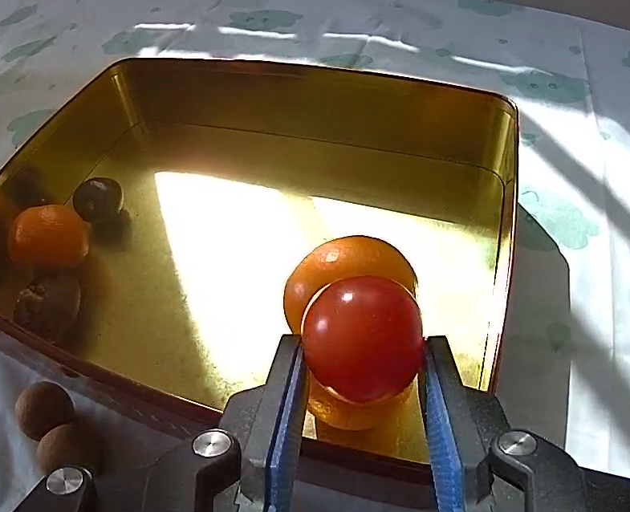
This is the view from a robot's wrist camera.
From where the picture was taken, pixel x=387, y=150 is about 26.2 centimetres away.
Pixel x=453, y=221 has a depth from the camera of 22.9 centimetres.
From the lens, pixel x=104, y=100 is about 27.1 centimetres away.
